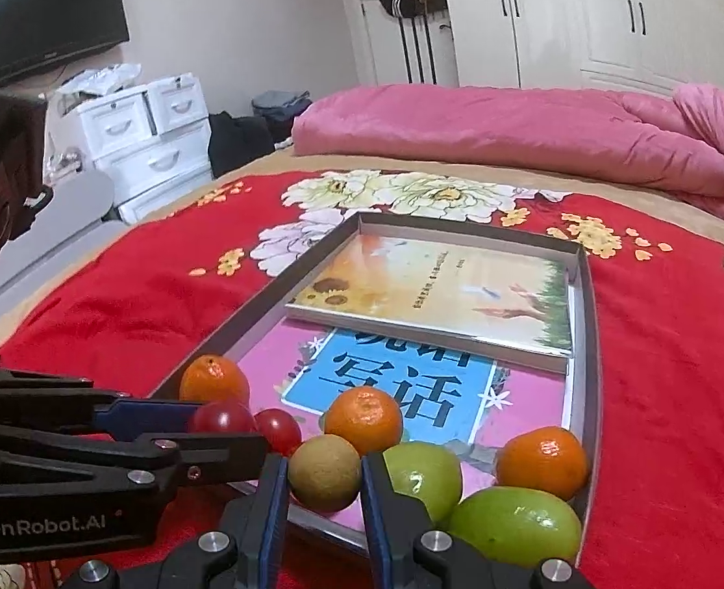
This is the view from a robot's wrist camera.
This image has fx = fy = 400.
Which is farther from the spot the photo was taken from, the point at x=494, y=252 or the brown fruit at pixel x=324, y=471?
[a] the brown fruit at pixel x=324, y=471
[b] the point at x=494, y=252
Answer: b
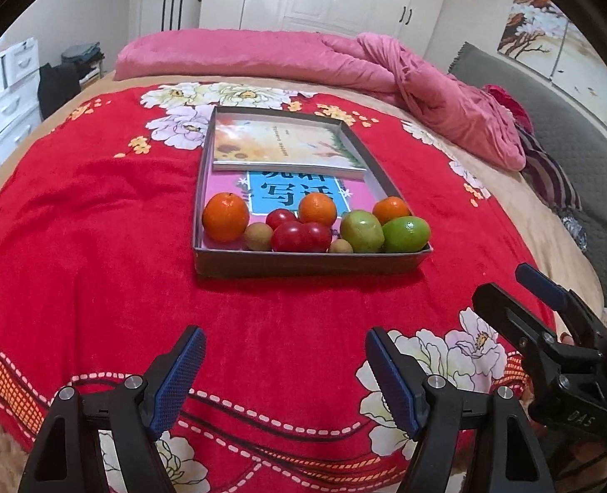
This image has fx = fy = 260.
Which is farther from the spot the photo was taken from, the shallow grey tray at pixel x=310, y=263 or the point at x=148, y=377?
[a] the shallow grey tray at pixel x=310, y=263
[b] the point at x=148, y=377
Answer: a
